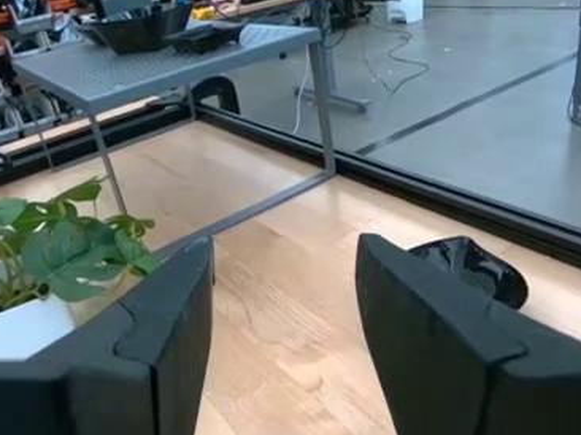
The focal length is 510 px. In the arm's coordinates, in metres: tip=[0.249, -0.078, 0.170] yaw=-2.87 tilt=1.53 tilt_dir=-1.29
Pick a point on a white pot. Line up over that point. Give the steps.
White pot: pixel (8, 337)
Spot straight below the gripper: below the image
Offset right in the image: about -0.184 m
Offset up in the image: about 0.164 m
Image right, in the arm's axes = (cos(yaw), sin(yaw)) = (cos(-2.87), sin(-2.87)) = (-0.963, -0.268)
Image up, in the arm's axes = (-sin(yaw), cos(yaw)) = (0.268, -0.963)
Move = offset right * image right + offset up * image up = -0.184 * (-0.963, -0.268) + 0.164 * (0.268, -0.963) = (0.221, -0.109) m
Goal = tip + move = (0.249, -0.078) + (0.221, -0.109) = (0.470, -0.187) m
Length of the move = sqrt(0.221^2 + (-0.109)^2) = 0.246 m
Lined up to begin with (within 0.02 m)? 0.246 >= 0.02, so no
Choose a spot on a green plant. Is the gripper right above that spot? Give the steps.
Green plant: pixel (64, 251)
Spot straight below the gripper: below the image
Offset right in the image: about -0.128 m
Offset up in the image: about 0.164 m
Image right, in the arm's axes = (cos(yaw), sin(yaw)) = (cos(-2.87), sin(-2.87)) = (-0.963, -0.268)
Image up, in the arm's axes = (-sin(yaw), cos(yaw)) = (0.268, -0.963)
Move = offset right * image right + offset up * image up = -0.128 * (-0.963, -0.268) + 0.164 * (0.268, -0.963) = (0.167, -0.124) m
Goal = tip + move = (0.249, -0.078) + (0.167, -0.124) = (0.416, -0.202) m
Length of the move = sqrt(0.167^2 + (-0.124)^2) = 0.208 m
Lined up (within 0.02 m)? 0.208 >= 0.02, so no
